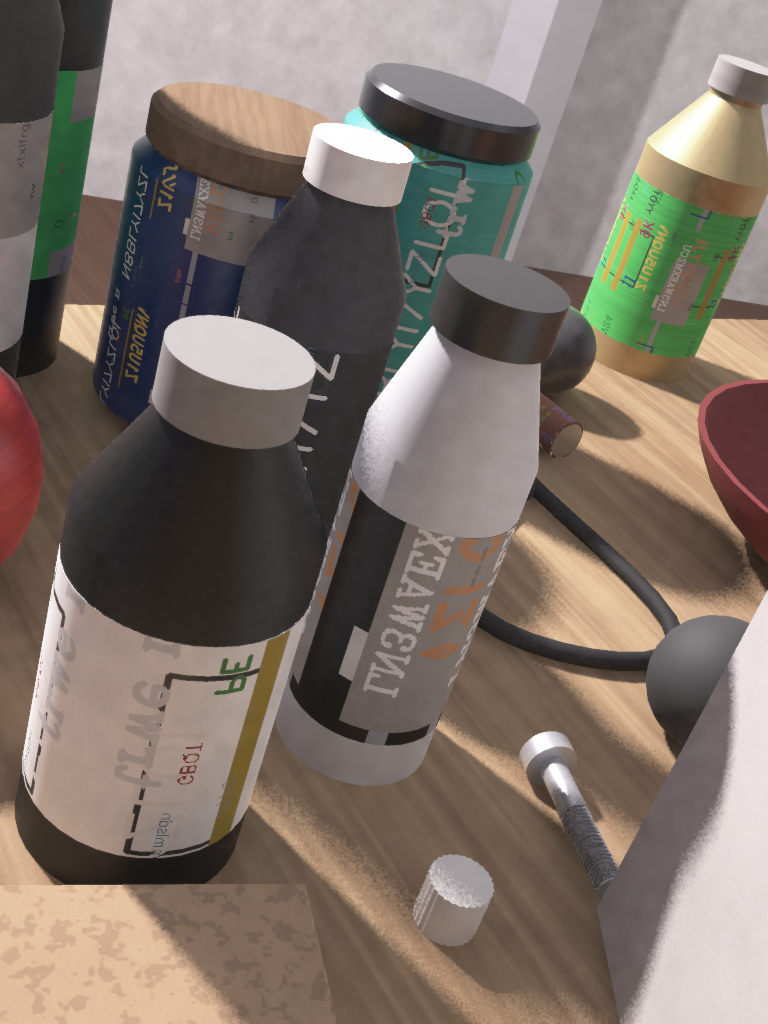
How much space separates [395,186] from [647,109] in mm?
3357

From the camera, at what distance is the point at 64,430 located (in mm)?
449

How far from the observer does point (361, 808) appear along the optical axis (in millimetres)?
333

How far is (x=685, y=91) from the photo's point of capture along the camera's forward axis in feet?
11.41

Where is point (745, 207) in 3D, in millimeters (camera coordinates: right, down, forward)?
(172, -145, 600)

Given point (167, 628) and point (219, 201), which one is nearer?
point (167, 628)

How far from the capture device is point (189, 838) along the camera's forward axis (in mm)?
281

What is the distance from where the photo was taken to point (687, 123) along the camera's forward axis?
597mm

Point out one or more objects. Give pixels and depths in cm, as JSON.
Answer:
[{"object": "bolt", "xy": [553, 772], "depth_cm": 35.0}, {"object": "cap", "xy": [453, 900], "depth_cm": 29.6}]

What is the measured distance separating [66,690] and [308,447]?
0.471 ft

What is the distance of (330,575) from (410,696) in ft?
0.12

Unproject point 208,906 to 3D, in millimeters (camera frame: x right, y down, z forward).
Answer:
(-37, 83, 265)

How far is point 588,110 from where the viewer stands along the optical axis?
11.244ft

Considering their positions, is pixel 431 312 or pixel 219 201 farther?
pixel 219 201

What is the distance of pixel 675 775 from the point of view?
0.29 metres

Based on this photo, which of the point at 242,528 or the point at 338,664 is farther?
the point at 338,664

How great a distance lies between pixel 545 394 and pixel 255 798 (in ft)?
1.02

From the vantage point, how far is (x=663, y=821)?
296 millimetres
